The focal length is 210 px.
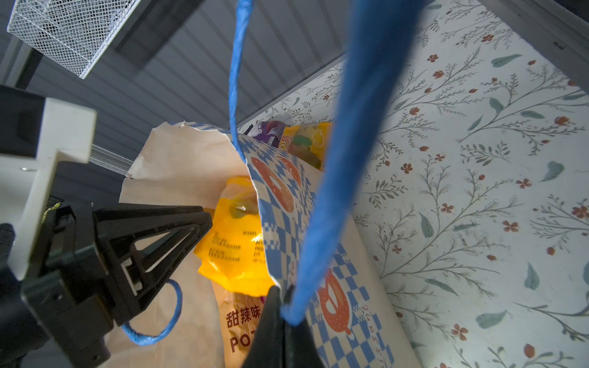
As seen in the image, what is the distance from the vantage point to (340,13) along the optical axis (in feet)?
1.563

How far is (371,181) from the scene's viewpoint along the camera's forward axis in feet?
1.200

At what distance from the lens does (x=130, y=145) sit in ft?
2.549

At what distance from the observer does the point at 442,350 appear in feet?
0.798

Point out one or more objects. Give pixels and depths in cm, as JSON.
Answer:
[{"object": "bag", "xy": [350, 306], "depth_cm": 16.7}, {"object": "pale pouch", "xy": [245, 321], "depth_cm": 23.9}]

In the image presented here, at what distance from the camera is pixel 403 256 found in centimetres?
29.9

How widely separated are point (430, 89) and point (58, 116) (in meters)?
0.474

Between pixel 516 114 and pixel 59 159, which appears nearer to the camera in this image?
pixel 59 159

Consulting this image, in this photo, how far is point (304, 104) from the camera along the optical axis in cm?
54.2

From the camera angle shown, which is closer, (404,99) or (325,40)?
(404,99)

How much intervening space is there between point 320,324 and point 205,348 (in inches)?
6.63

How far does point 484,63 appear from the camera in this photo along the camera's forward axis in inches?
13.06

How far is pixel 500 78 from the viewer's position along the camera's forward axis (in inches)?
12.26

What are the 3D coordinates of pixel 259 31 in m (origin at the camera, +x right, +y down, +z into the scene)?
(-0.057, -0.331, 0.492)

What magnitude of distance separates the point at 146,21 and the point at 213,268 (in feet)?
1.759

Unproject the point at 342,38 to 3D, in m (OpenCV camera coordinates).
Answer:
(0.150, -0.334, 0.520)

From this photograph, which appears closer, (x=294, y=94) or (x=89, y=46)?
(x=89, y=46)

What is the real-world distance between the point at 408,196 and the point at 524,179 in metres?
0.127
